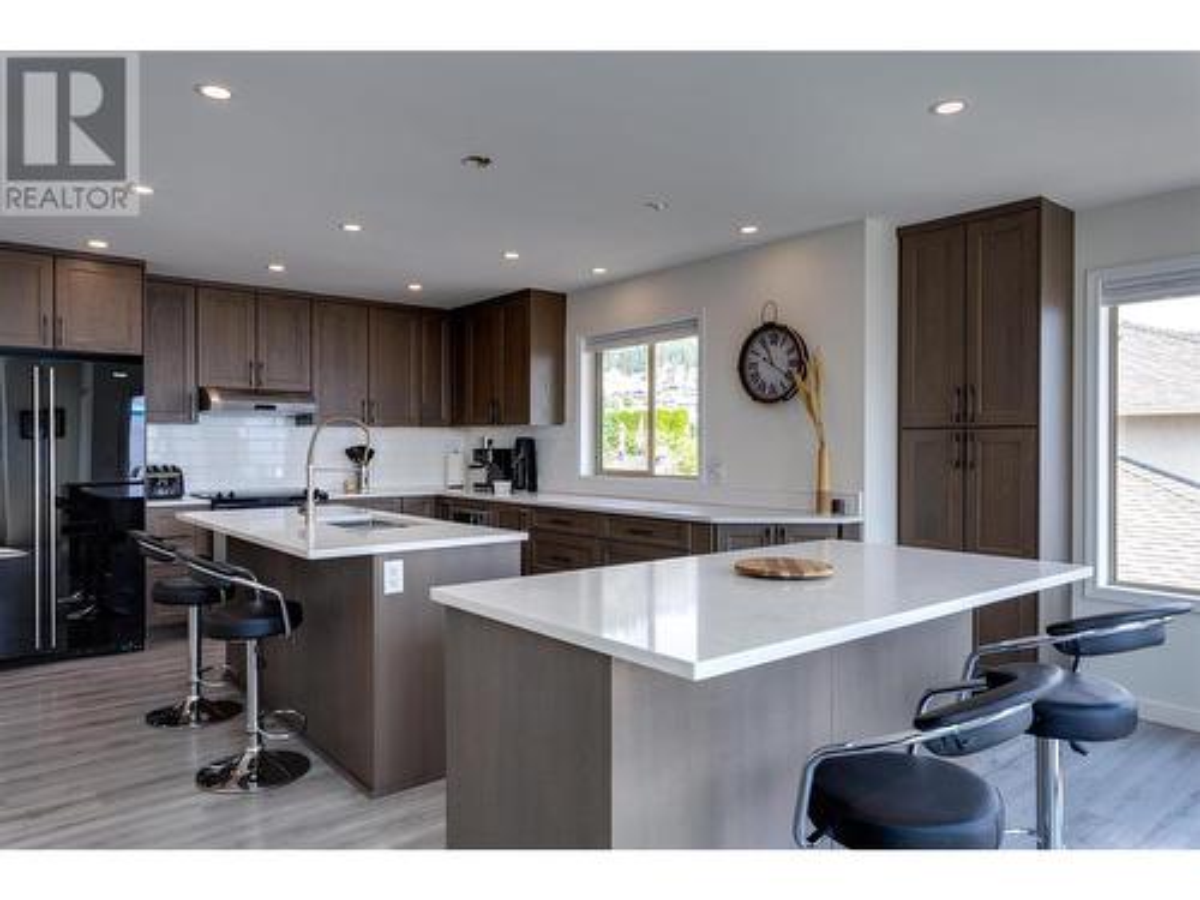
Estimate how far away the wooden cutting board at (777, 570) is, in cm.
226.0
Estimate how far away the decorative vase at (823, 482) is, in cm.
416.0
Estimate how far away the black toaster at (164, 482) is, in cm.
530.9
